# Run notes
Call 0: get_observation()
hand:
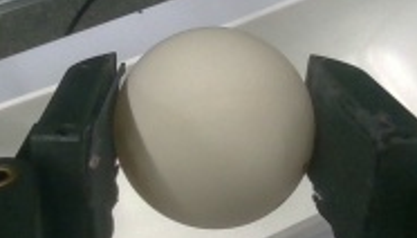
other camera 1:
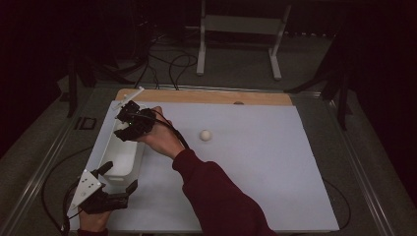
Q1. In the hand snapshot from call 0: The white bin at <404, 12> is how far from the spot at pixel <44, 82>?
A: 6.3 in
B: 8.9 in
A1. B

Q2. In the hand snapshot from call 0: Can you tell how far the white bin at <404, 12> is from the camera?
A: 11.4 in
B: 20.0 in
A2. A

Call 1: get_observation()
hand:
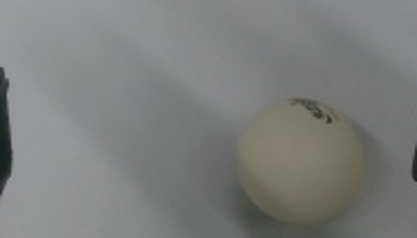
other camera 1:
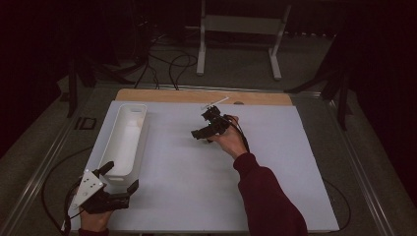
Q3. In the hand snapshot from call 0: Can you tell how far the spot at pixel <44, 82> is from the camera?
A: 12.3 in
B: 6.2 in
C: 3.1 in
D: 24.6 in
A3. A

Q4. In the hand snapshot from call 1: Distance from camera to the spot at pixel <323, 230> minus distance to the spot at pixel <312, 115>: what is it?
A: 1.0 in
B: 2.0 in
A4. A

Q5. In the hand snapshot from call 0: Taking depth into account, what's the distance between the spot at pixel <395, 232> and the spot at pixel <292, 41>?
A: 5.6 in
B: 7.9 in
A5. B

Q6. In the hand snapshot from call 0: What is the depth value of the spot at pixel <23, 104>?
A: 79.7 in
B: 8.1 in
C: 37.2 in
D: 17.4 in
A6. B

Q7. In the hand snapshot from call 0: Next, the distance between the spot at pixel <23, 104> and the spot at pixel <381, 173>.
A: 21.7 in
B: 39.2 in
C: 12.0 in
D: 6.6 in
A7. D

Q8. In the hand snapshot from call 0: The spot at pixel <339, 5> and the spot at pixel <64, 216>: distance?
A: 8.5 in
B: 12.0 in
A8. A

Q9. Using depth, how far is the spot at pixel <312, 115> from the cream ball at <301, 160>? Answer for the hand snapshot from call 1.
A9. 0.6 in

